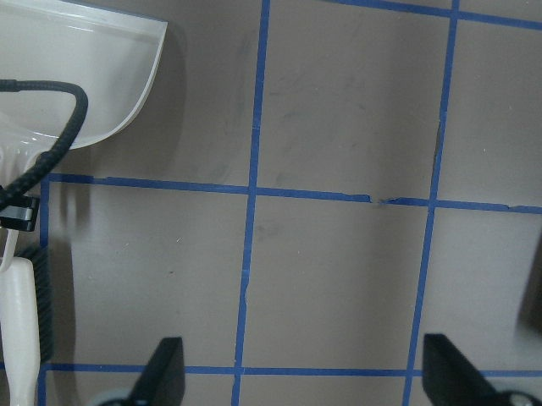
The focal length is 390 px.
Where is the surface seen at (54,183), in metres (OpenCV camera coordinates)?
(-0.262, -0.019, 0.462)

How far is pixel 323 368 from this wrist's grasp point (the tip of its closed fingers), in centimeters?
40.7

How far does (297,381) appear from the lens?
0.53 metres

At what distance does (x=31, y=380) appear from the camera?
430mm

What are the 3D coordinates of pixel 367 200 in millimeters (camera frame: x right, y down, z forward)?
(119, 0, 506)

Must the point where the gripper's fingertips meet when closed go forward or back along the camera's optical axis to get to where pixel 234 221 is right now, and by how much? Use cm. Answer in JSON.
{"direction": "forward", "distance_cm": 33.1}

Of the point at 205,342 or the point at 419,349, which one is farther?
the point at 419,349

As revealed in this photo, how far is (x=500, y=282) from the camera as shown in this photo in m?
0.54

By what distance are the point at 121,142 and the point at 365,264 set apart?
34.2 cm

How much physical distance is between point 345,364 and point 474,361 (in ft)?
0.62

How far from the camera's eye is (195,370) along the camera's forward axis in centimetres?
50.8

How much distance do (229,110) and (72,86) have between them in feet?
0.60

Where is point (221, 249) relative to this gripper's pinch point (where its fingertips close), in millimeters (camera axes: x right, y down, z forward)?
(-80, 1, 333)

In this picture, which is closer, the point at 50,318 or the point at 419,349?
the point at 50,318

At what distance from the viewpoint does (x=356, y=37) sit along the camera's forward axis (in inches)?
18.85

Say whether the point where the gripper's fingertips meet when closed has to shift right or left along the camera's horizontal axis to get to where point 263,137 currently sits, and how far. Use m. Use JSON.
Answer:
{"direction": "left", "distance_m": 0.026}

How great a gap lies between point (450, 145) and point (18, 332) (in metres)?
0.56

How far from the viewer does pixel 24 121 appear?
17.71 inches

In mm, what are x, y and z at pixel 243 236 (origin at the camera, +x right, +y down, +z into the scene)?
(-41, 46, 494)

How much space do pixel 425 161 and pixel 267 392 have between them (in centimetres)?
37.0

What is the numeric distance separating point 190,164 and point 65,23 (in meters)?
0.21

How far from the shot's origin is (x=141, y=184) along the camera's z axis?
1.552 ft

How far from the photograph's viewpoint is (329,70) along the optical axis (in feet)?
1.58

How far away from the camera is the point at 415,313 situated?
53.2 cm

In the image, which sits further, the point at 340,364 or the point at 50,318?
the point at 340,364
